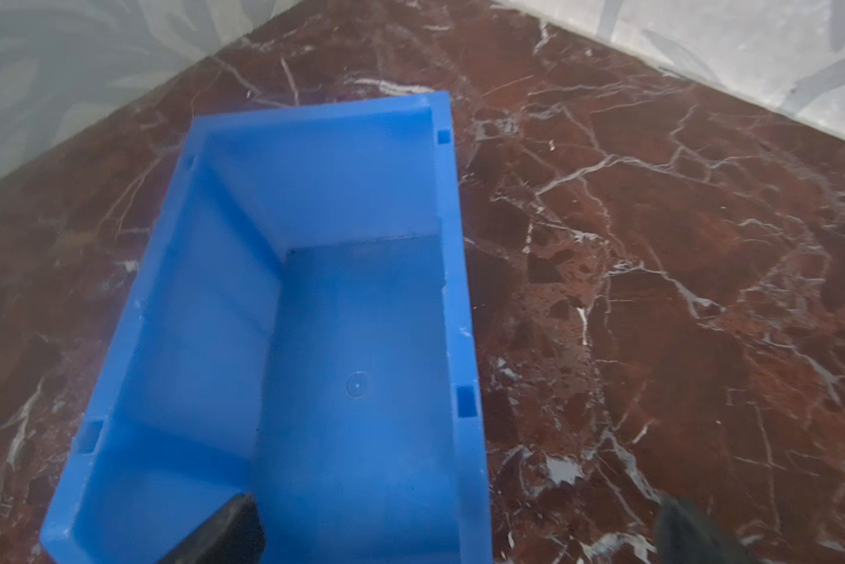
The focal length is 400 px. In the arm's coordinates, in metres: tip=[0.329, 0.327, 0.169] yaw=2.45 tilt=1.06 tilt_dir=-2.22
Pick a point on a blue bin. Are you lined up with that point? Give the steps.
Blue bin: at (286, 383)
Going straight down, the gripper lands at: (463, 529)
Gap right in the image ≈ -0.123 m
Gap up in the image ≈ 0.088 m
Image right, in the arm's axes = (cos(yaw), sin(yaw)) = (cos(2.45), sin(2.45)) = (-0.770, 0.638)
Image up, in the arm's axes = (-sin(yaw), cos(yaw)) = (-0.638, -0.770)
Move = gap right × image right + gap up × image up = -0.123 × (-0.770, 0.638) + 0.088 × (-0.638, -0.770) = (0.039, -0.146) m
New position = tip + move = (0.329, 0.327) + (0.039, -0.146) = (0.368, 0.181) m
Length of the move = √(0.039² + (-0.146)²) = 0.151 m
Lined up (within 0.02 m)? 0.151 ≥ 0.02, so no
